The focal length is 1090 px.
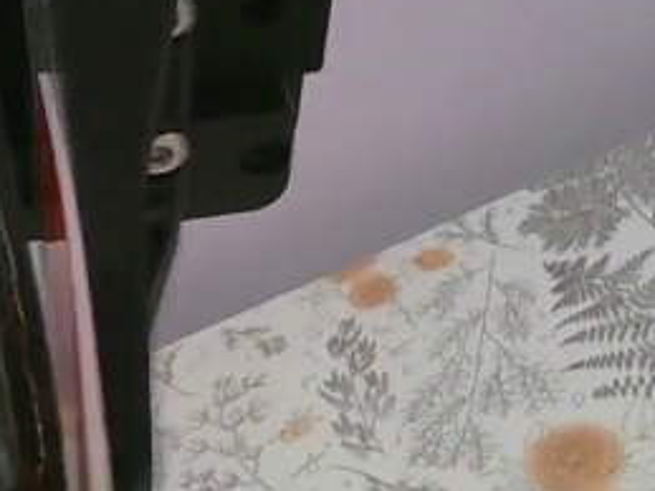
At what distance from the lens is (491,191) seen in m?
0.723

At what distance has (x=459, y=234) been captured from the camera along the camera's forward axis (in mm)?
662

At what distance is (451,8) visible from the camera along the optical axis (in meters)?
0.651

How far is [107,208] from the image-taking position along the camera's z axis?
10.0cm

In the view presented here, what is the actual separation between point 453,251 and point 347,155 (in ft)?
0.294

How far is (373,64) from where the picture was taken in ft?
2.181

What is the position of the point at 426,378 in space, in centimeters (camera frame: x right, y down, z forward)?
(4.7, 6.8, 57.9)

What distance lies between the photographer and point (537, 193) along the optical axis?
66.9 centimetres

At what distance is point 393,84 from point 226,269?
15.5 cm

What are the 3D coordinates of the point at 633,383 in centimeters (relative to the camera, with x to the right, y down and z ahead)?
(13.4, 6.3, 53.3)

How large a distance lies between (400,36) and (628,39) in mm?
135

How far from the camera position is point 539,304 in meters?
0.593

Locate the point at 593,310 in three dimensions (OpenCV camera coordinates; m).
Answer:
(0.127, 0.032, 0.578)

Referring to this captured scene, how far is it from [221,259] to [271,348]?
86mm

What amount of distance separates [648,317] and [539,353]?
0.052 meters

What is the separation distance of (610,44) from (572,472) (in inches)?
11.35

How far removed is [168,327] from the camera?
0.717 m

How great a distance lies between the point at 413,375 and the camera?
1.914ft
